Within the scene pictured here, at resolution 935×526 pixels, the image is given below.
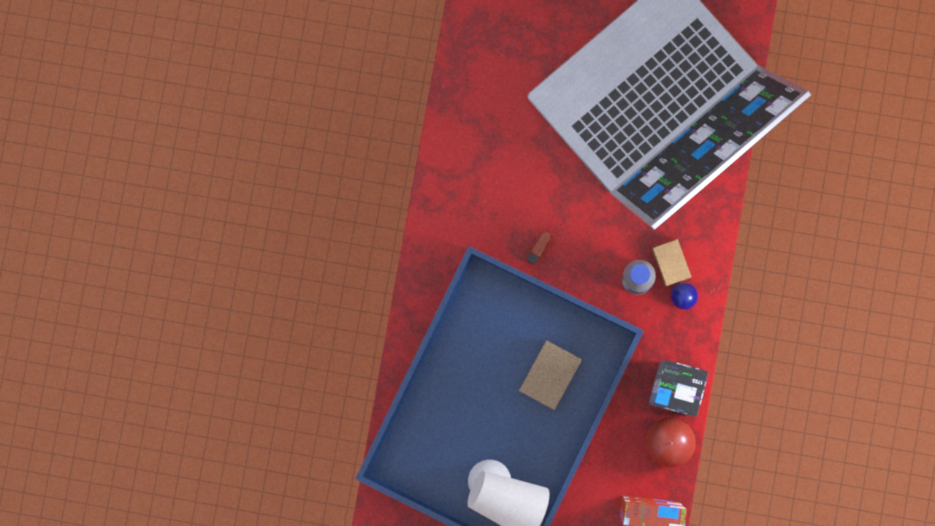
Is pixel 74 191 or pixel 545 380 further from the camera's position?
pixel 74 191

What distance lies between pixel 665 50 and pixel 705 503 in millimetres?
1019

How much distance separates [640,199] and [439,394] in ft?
1.459

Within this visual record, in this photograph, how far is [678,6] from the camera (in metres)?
3.064

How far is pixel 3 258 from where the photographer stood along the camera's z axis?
3.787 metres

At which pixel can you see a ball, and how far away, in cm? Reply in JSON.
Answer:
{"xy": [684, 296], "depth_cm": 300.3}

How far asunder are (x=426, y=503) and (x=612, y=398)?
336 mm

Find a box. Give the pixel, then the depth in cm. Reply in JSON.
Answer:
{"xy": [651, 512], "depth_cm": 283.7}

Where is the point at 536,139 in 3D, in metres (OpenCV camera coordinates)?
(0.110, -0.197, 3.074)

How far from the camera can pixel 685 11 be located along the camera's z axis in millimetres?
3063

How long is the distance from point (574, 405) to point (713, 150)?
17.97 inches

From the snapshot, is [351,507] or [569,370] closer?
[569,370]

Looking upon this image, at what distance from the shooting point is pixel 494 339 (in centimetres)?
305.4

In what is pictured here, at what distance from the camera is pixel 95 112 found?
149.47 inches

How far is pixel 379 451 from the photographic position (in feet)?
10.012

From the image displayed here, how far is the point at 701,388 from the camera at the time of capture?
2.848 metres

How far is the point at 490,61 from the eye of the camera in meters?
3.086

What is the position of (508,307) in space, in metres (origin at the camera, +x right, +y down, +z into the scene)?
(0.064, 0.070, 3.056)
